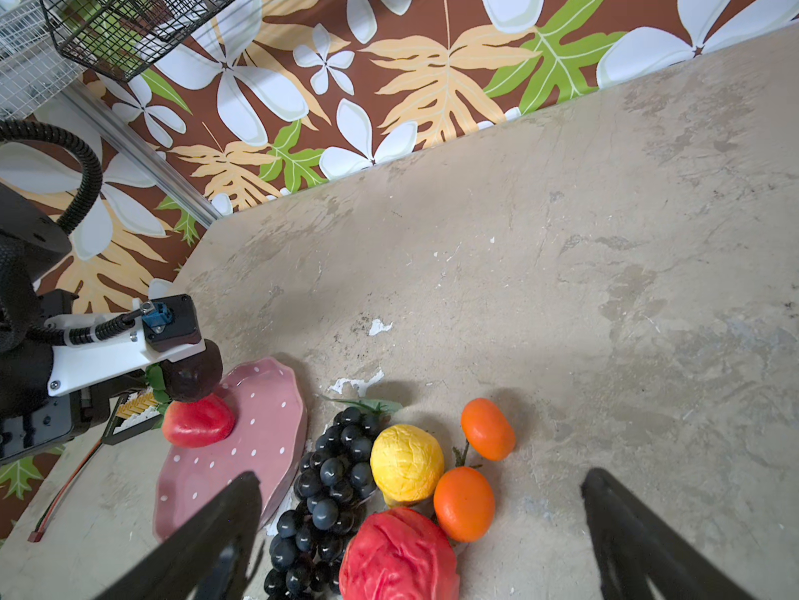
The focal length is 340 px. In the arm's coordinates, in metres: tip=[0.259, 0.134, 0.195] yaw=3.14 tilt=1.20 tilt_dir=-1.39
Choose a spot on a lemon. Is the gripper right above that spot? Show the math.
Lemon: at (407, 463)
Going straight down, the gripper lands at: (536, 556)
Error right in the picture ≈ -0.072 m
Error up in the picture ≈ 0.049 m
Picture right, in the arm's axes = (cos(yaw), sin(yaw)) = (cos(3.14), sin(3.14)) = (-1.000, 0.002)
Picture up, in the arm's axes = (-sin(yaw), cos(yaw)) = (-0.002, -1.000)
Move = error right × picture right + error up × picture up = -0.072 × (-1.000, 0.002) + 0.049 × (-0.002, -1.000) = (0.072, -0.049) m
New position = tip + move = (0.259, 0.134) + (0.072, -0.049) = (0.331, 0.085) m
Length of the move = √(0.072² + (-0.049)²) = 0.087 m
Lined up (within 0.02 m)? 0.087 ≥ 0.02, so no
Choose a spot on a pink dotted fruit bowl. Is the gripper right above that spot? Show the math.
Pink dotted fruit bowl: at (264, 442)
Going straight down, the gripper lands at: (536, 556)
Error right in the picture ≈ -0.260 m
Error up in the picture ≈ 0.098 m
Picture right, in the arm's axes = (cos(yaw), sin(yaw)) = (cos(3.14), sin(3.14)) = (-1.000, 0.002)
Picture up, in the arm's axes = (-sin(yaw), cos(yaw)) = (-0.002, -1.000)
Move = error right × picture right + error up × picture up = -0.260 × (-1.000, 0.002) + 0.098 × (-0.002, -1.000) = (0.260, -0.099) m
New position = tip + move = (0.259, 0.134) + (0.260, -0.099) = (0.519, 0.035) m
Length of the move = √(0.260² + (-0.099)²) = 0.278 m
Lined up (within 0.02 m)? 0.278 ≥ 0.02, so no
